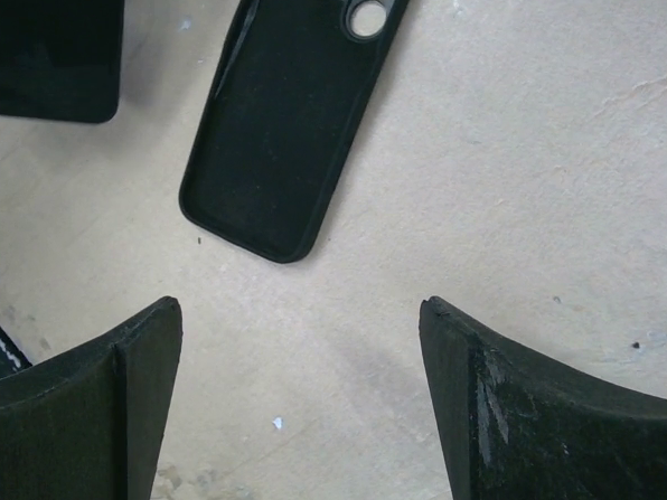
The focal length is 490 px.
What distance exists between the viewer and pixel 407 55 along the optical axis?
0.215 metres

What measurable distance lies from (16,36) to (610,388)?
247 millimetres

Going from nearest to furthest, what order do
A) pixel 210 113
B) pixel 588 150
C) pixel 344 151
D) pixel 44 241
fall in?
pixel 588 150
pixel 344 151
pixel 210 113
pixel 44 241

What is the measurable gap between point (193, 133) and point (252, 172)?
0.043m

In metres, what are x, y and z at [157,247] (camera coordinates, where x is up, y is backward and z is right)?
(0.001, -0.260, -0.096)

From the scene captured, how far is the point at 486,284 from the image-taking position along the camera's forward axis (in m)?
0.205

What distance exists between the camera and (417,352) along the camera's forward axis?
214mm

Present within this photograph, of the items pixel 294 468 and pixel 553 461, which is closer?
pixel 553 461

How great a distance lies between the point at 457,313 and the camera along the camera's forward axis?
130mm

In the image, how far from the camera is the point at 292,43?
0.229 m

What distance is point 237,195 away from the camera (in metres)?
0.239

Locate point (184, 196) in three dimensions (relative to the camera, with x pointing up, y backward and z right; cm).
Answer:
(2.8, -24.6, -7.7)

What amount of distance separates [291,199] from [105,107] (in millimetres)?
101

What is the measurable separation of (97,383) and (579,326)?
0.175 metres

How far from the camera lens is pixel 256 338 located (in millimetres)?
240

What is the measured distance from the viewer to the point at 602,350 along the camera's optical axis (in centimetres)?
19.1

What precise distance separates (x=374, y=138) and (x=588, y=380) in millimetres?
153

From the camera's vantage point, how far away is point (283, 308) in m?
0.235

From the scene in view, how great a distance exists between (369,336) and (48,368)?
0.152 meters

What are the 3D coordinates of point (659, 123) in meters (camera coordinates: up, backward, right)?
(0.046, -0.184, 0.119)

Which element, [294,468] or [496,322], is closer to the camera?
[496,322]

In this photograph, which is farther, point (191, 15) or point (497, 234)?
point (191, 15)

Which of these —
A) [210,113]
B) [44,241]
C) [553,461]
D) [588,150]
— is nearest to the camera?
[553,461]
